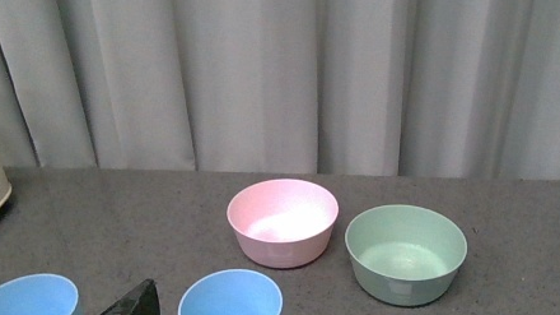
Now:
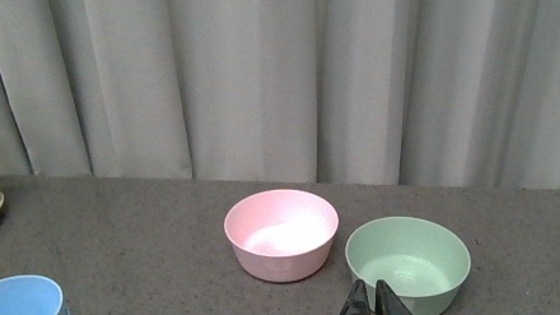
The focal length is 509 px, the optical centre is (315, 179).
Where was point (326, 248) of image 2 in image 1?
[326, 235]
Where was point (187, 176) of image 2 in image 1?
[191, 167]
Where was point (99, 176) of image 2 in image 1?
[104, 167]
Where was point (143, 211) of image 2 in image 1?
[147, 200]
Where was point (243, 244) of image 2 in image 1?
[246, 231]
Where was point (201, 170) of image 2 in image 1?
[204, 161]
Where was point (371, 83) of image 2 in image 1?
[370, 75]
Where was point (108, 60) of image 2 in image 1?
[114, 53]
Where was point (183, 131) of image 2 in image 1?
[187, 123]
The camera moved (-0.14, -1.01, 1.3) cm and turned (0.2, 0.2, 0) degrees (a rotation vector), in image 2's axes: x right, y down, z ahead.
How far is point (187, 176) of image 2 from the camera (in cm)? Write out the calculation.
Match in image 1: (191, 167)
Lens distortion: small
With the camera's turn undone = (191, 167) rotated by (-0.2, -0.2, 0) degrees = (189, 169)
Parallax in y = 169 - 176 = -7 px, too small to triangulate
Estimated depth: about 70.6 cm
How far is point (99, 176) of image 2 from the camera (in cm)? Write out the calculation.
Match in image 1: (104, 167)
Lens distortion: small
With the camera's turn undone = (104, 167) rotated by (-0.2, -0.2, 0) degrees = (102, 169)
Parallax in y = 169 - 176 = -7 px, too small to triangulate
Estimated depth: about 71.1 cm
